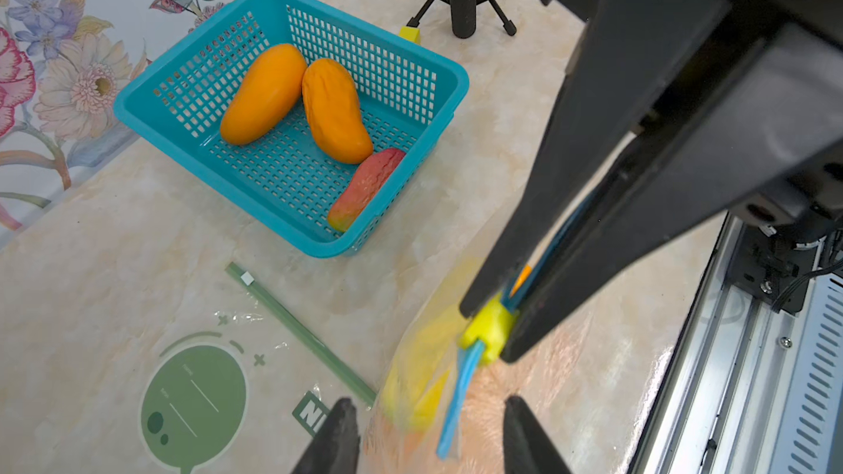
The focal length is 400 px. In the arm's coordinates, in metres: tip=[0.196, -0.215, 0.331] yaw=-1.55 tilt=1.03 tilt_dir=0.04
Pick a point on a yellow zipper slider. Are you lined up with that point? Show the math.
Yellow zipper slider: pixel (487, 332)
Spot straight below the gripper: (448, 449)
Offset right in the image ≈ 0.014 m
Offset up in the image ≈ 0.018 m
Image right, in the arm's axes = (cos(yaw), sin(yaw)) = (cos(-1.55), sin(-1.55)) = (0.021, -1.000)
Image up, in the arm's axes = (-sin(yaw), cos(yaw)) = (1.000, 0.021)
Move = offset right × image right + offset up × image up = 0.014 × (0.021, -1.000) + 0.018 × (1.000, 0.021) = (0.018, -0.014) m
Target = tip + move = (0.196, -0.215) + (0.018, -0.014) = (0.214, -0.229) m
Length of the move = √(0.018² + (-0.014)²) = 0.023 m
Lined up (within 0.02 m)? 0.023 ≥ 0.02, so no
